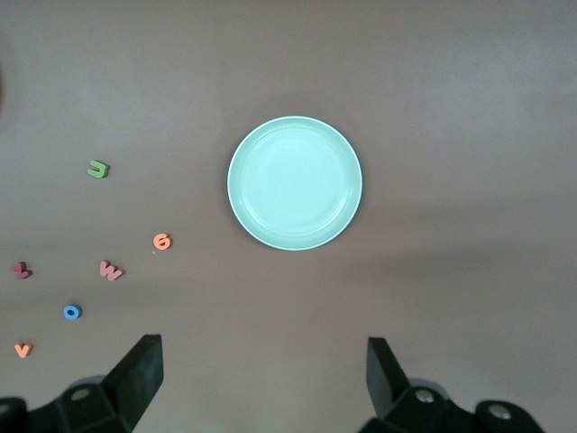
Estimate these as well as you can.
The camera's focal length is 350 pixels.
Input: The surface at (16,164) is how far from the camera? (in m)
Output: 0.532 m
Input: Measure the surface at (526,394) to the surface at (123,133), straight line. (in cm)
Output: 80.7 cm
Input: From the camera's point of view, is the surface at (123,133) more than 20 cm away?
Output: yes
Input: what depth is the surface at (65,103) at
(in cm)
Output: 51.4 cm
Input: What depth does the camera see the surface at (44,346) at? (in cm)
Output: 59.3 cm
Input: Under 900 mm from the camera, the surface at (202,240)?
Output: yes
